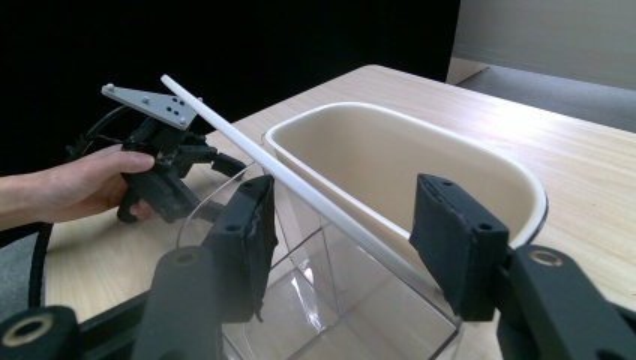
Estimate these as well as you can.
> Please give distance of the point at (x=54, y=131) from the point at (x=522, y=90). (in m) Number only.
1.894
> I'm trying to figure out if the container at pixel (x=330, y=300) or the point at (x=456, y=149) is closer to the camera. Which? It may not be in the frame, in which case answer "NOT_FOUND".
point at (x=456, y=149)
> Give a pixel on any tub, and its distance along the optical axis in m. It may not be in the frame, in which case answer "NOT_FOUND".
(x=390, y=158), 0.231 meters
